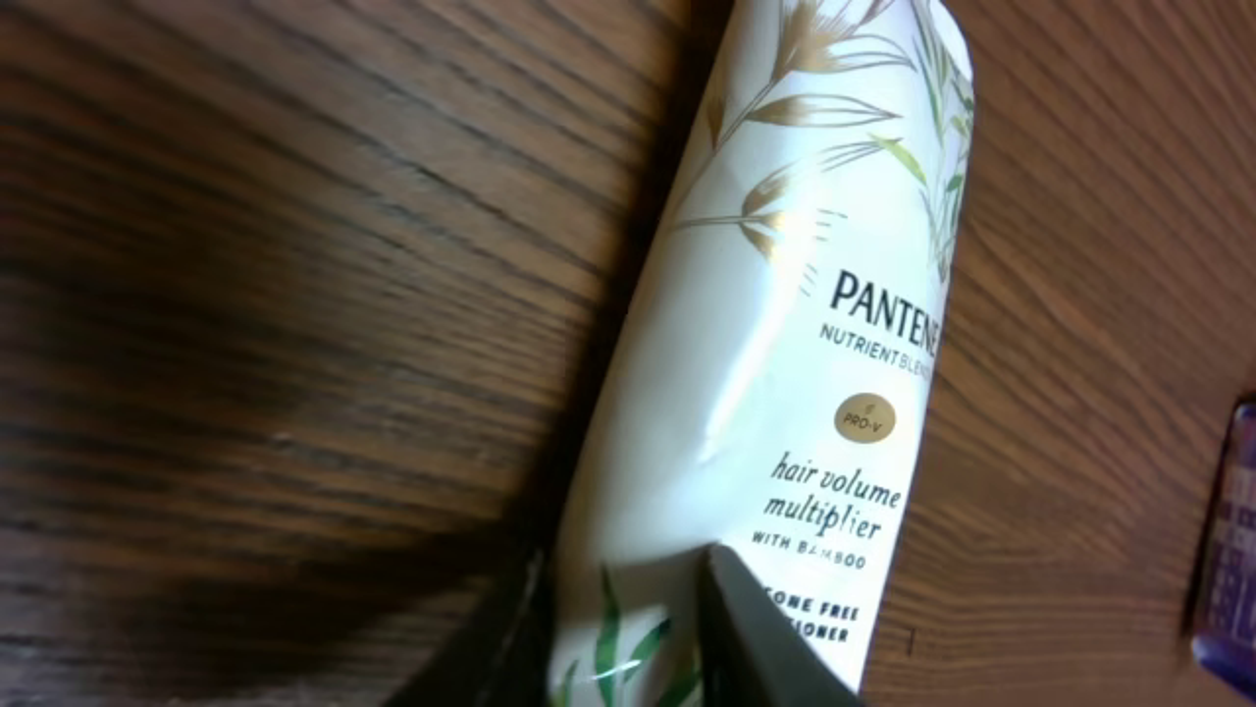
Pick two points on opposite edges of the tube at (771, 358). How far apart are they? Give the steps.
True size: about 5.2 cm
Opposite edges: (625, 324), (927, 395)
Size in pixels = sqrt((927 - 625)^2 + (395 - 324)^2) = 310 px
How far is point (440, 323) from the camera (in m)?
0.094
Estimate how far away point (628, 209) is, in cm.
10.7
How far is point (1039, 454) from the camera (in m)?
0.196
